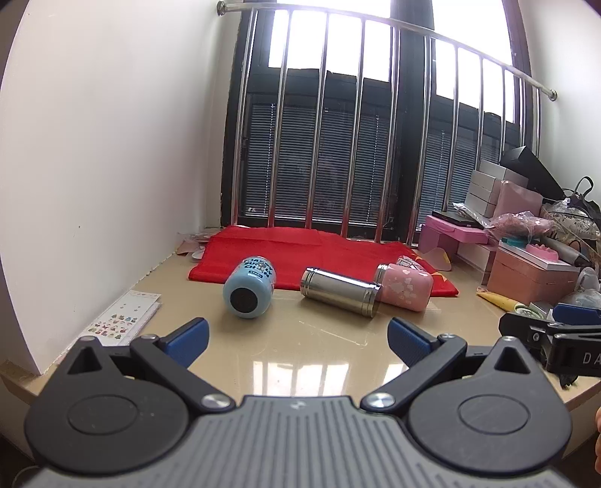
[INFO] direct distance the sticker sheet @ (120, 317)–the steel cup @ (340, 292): 40.2 centimetres
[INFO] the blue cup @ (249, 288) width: 8.1 centimetres
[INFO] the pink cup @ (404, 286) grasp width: 8.0 centimetres
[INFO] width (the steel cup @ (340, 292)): 5.8 centimetres
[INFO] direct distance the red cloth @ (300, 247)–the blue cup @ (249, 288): 33.2 centimetres
